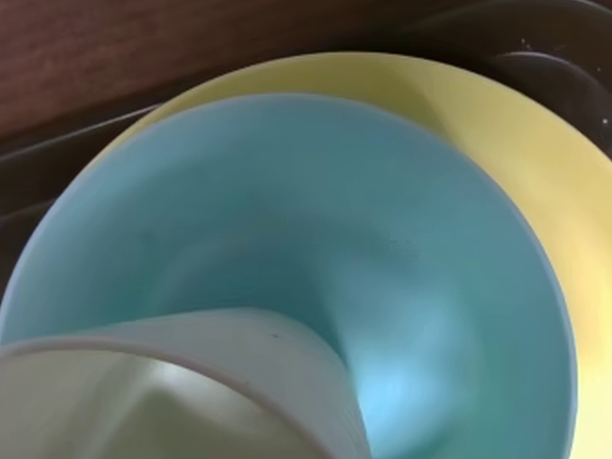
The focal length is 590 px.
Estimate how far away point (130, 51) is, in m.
0.17
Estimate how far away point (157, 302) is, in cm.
16.0
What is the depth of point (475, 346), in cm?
15.8
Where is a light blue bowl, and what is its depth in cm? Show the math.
Pixel: (287, 205)
Edges: (84, 174), (573, 415)
Span in the image = sqrt((573 - 84)^2 + (415 - 174)^2) = 545 px
Actual span ≈ 13.5 cm
Depth = focal length * actual span / span in the image = 590 * 13.5 / 545 = 14.6 cm
